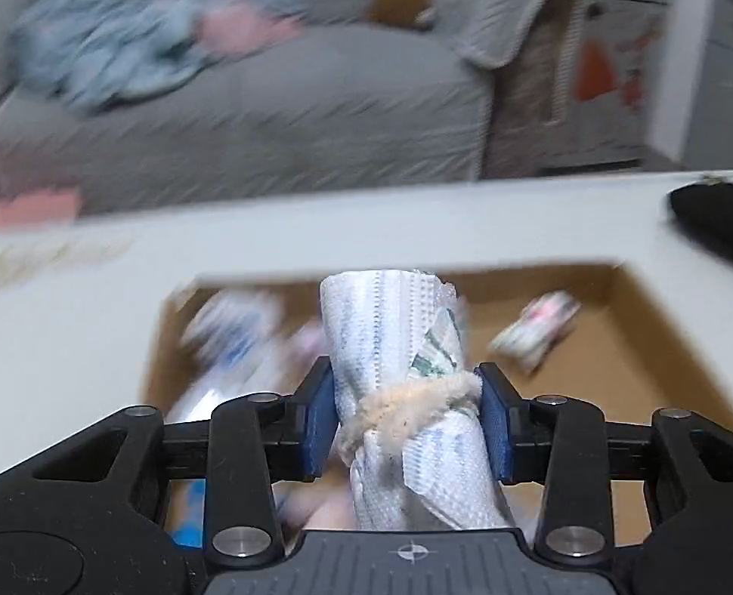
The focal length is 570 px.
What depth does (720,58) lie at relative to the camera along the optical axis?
1302mm

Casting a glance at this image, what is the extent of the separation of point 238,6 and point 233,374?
1.328 m

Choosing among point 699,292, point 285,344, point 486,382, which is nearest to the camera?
point 486,382

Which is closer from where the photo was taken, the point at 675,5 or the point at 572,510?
the point at 572,510

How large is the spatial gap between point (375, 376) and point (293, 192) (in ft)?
3.805

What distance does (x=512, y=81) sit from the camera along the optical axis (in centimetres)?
125.5

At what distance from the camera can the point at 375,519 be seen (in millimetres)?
114

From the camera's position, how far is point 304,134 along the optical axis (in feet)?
3.885

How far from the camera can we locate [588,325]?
0.416m

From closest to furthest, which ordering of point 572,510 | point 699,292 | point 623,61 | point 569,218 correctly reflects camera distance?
point 572,510, point 699,292, point 569,218, point 623,61

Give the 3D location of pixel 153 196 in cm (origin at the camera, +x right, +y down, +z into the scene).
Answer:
(-46.9, -21.3, 117.1)

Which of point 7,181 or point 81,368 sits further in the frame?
point 7,181

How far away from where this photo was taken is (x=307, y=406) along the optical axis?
11.6cm

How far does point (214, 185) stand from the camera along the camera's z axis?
1196 millimetres

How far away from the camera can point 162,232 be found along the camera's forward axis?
0.527 m

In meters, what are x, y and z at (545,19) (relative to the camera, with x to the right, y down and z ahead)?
(0.418, -0.653, 1.174)

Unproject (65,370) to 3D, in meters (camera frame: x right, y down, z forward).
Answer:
(-0.225, 0.058, 0.380)

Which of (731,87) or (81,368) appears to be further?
(731,87)

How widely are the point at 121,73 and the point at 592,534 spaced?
1.238m

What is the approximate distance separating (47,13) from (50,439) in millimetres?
1300

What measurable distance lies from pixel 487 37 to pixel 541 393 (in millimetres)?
1020

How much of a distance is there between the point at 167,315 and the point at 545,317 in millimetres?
254

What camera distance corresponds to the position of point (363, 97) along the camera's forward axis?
117.6 centimetres
